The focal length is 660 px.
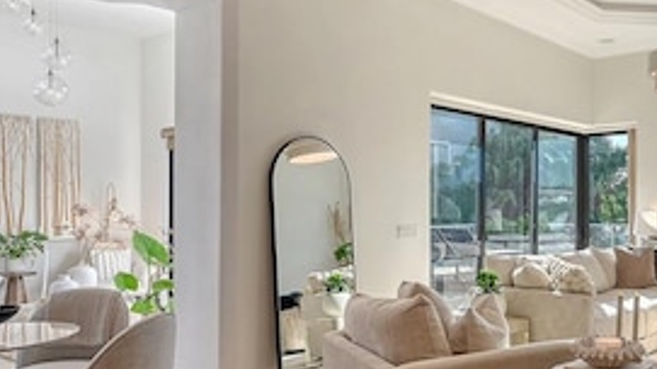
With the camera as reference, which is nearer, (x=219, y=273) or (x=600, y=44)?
(x=219, y=273)

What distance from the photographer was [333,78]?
4987mm

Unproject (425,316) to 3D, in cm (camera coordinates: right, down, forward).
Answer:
(45, 59, 290)

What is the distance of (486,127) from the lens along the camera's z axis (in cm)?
679

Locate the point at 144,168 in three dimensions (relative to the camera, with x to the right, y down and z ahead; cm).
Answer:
(-222, -20, 894)

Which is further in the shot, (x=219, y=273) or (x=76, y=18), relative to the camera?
(x=76, y=18)

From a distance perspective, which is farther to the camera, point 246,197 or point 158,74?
point 158,74

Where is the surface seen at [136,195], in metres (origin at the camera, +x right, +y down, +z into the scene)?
(-2.32, 0.14, 8.98)

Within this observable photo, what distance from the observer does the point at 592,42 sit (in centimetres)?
747

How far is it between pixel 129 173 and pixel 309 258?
480cm

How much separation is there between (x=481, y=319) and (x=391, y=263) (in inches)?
94.9

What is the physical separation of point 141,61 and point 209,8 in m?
4.60

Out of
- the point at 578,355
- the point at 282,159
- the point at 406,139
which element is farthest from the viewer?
the point at 406,139

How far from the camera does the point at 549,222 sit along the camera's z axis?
774 cm

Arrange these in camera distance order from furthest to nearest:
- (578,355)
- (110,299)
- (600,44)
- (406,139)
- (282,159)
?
(600,44)
(406,139)
(282,159)
(110,299)
(578,355)

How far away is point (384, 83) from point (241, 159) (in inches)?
58.9

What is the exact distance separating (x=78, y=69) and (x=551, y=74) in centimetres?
557

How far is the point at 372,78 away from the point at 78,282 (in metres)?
4.21

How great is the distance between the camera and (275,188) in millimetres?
4587

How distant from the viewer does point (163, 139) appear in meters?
8.52

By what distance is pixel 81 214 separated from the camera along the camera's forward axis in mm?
8447

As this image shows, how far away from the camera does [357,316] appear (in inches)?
130

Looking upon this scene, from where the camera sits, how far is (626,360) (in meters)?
2.50
